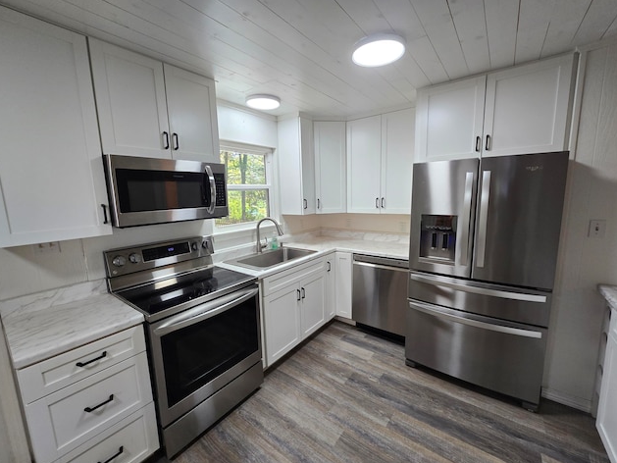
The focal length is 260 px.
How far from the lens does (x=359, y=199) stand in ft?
10.4

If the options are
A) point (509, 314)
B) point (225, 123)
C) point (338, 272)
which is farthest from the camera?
point (338, 272)

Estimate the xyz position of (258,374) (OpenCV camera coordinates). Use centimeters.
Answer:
(-39, 112, 207)

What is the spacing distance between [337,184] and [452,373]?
2176mm

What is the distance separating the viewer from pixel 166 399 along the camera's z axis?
148 cm

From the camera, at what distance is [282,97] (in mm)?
2430

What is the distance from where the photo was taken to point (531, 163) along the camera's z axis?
1698 millimetres

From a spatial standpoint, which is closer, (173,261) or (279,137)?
(173,261)

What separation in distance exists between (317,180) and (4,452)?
304 centimetres

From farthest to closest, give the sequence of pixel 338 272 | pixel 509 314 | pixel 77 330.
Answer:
pixel 338 272
pixel 509 314
pixel 77 330

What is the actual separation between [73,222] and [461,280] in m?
2.54

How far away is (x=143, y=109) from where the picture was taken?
1.66 metres

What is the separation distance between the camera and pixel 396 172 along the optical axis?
9.43 ft

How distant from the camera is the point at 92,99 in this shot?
146cm

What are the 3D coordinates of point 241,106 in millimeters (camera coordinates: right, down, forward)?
(-659, -1234, 2609)

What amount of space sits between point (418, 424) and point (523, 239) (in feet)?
4.67

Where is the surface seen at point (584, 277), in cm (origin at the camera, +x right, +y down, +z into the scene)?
(186, 31, 179)

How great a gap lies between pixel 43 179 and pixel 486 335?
9.49 ft

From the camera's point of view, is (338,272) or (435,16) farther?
(338,272)

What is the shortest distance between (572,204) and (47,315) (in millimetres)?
3289

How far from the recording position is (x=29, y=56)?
1.26m

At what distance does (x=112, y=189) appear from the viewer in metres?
1.50

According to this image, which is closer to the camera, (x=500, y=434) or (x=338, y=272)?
(x=500, y=434)
